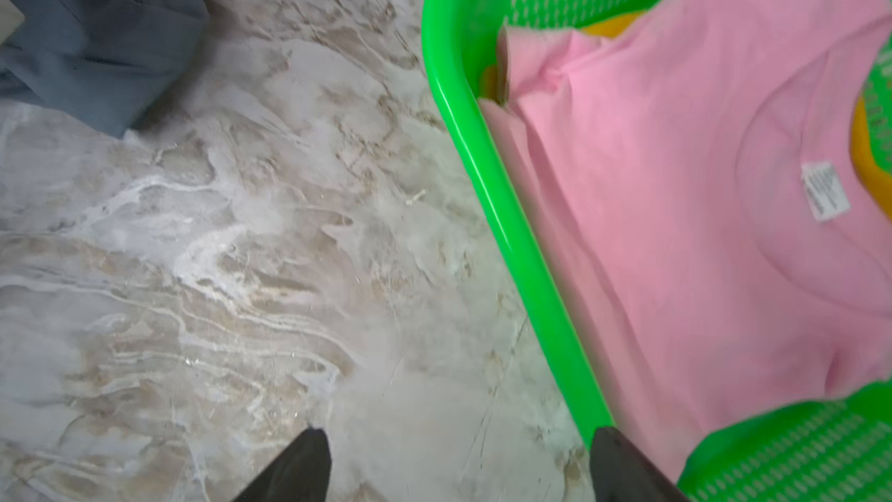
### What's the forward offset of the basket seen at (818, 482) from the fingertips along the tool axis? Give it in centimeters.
7.7 centimeters

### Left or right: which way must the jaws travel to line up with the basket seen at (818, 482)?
Right

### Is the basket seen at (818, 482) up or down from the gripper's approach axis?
Down

